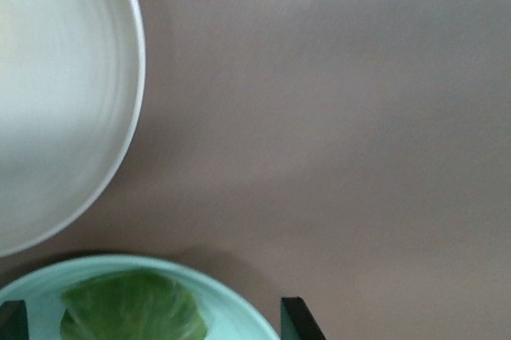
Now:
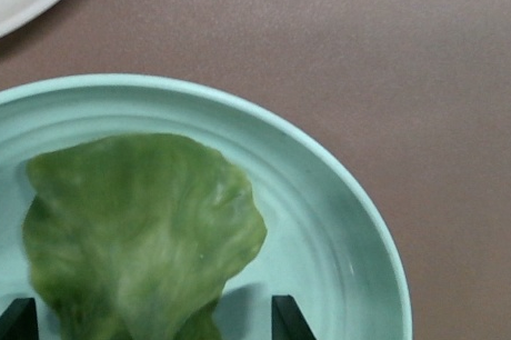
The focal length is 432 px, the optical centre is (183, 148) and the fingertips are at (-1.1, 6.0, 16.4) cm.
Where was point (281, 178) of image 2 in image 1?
[213, 299]
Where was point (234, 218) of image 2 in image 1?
[184, 323]
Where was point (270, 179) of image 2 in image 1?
[209, 295]
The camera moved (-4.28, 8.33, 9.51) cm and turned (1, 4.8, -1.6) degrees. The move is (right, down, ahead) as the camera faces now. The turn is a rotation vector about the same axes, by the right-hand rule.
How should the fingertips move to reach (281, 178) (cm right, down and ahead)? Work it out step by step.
Match in image 1: (213, 299)
Lens distortion: small
Without the rotation = (213, 299) rotated by (-1, -4.8, 1.6) degrees = (172, 307)
Disparity in y = 307 - 178 = 129 px
Pixels from centre = 307 - 148 = 159 px
Depth = (focal length * move down - pixels from centre * move ahead) / disparity = (432 * 8.33 - 159 * 9.51) / 129 = (3598.56 - 1512.09) / 129 = 2086.47 / 129 = 16.2 cm
Right of the camera = (x - centre x) * depth / focal length = (281 - 183) * 16.2 / 432 = 3.7 cm
Down from the camera = (y - centre y) * depth / focal length = (178 - 148) * 16.2 / 432 = 1.1 cm
From the fingertips = (right, down, depth) - fingertips = (3.7, 1.1, 16.2) - (-1.1, 6.0, 16.4) = (4.8, -4.9, -0.2) cm
Between the fingers? no
